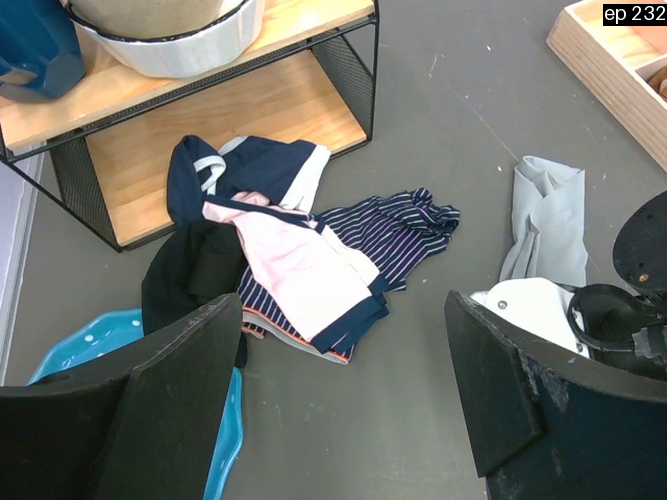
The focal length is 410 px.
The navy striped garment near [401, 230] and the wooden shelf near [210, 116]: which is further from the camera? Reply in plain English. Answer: The wooden shelf is the farther one.
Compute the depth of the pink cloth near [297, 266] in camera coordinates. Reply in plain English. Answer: 0.38 metres from the camera.
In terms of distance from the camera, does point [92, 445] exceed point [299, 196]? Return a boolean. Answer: false
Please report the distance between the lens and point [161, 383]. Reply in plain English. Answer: Somewhere near 0.09 metres.
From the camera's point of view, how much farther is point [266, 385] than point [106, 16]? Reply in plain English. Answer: Roughly 0.13 metres.
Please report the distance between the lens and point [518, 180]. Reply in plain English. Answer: Around 0.43 metres.
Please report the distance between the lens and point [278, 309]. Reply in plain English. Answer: The depth is 0.36 metres.
